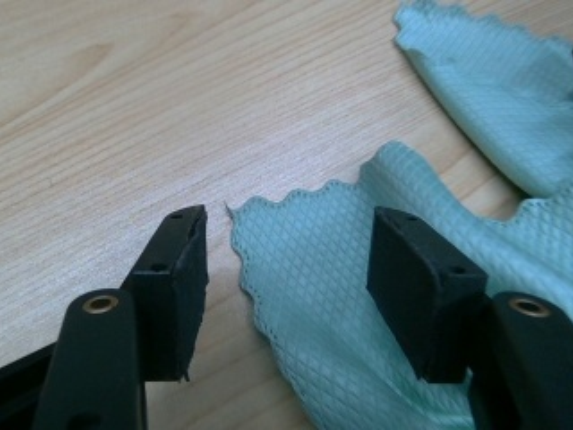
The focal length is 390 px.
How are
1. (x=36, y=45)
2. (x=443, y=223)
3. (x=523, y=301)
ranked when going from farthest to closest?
(x=36, y=45) → (x=443, y=223) → (x=523, y=301)

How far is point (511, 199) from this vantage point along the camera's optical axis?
0.468 ft

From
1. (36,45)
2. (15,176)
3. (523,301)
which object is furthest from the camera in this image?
(36,45)

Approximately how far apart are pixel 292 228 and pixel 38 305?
0.265ft

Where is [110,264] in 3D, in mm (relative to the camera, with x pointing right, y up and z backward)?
(-55, -15, -116)

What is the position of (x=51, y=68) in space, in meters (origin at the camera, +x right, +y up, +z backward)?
(-0.091, 0.056, -0.142)

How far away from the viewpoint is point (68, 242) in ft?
0.382

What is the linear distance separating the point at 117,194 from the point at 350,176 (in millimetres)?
80

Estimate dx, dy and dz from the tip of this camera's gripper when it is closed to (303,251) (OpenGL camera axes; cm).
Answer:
(0.6, -0.4, -1.1)

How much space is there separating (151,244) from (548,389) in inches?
2.68

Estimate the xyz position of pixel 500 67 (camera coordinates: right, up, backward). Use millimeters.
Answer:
(85, 59, -164)

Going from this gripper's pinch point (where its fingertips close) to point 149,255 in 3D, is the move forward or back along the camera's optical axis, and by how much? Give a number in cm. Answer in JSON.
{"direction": "back", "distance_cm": 4.0}

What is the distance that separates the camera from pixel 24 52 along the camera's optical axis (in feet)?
0.470

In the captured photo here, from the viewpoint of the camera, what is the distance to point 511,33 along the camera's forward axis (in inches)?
6.78

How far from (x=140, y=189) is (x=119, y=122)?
0.095ft

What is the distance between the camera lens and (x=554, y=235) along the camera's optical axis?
0.346 feet

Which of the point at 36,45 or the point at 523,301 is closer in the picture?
the point at 523,301

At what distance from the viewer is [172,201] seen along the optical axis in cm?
12.7

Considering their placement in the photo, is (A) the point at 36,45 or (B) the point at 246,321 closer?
(B) the point at 246,321

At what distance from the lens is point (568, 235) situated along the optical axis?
0.104 metres

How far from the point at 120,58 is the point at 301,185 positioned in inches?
3.47

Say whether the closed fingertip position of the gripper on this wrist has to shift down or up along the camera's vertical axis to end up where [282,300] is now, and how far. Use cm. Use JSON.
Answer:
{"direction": "down", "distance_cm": 1.8}

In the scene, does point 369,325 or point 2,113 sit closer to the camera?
point 369,325

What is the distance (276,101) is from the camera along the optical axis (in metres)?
0.148

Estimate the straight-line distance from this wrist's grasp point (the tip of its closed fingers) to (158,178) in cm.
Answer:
5.0

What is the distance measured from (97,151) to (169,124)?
1.06 inches

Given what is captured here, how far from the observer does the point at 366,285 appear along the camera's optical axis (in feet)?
0.338
